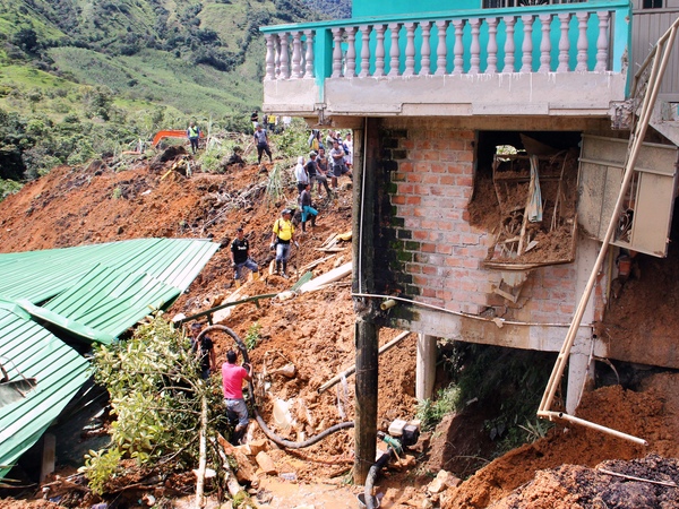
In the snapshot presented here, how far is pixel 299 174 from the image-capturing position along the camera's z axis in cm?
1720

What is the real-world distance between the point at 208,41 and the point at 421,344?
73.2 metres

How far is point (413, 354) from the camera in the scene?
36.4 feet

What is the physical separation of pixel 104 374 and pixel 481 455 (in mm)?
4623

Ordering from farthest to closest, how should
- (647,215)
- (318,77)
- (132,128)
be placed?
(132,128) → (318,77) → (647,215)

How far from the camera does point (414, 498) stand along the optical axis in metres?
8.36

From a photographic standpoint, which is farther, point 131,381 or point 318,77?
point 131,381

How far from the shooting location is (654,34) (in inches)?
267

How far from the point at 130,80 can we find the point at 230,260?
51.8 m

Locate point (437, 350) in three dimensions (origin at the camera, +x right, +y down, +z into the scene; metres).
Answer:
(1.39, 1.35, 10.53)

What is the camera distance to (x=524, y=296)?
734 centimetres

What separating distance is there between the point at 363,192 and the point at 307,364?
13.2 feet

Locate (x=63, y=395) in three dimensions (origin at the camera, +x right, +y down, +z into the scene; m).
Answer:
(-3.21, 1.64, 8.77)

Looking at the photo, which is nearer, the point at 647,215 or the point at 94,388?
the point at 647,215

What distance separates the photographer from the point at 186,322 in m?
12.9

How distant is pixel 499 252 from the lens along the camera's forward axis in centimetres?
734

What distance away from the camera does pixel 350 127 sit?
25.4 ft

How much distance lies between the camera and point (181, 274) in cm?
1230

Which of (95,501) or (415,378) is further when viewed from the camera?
(415,378)

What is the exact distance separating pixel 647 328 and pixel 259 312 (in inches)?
292

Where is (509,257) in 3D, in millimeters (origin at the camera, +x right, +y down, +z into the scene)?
(1664, 28, 7251)

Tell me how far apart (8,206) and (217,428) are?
23581 mm

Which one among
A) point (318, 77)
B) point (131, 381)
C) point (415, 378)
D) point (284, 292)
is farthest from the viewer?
point (284, 292)
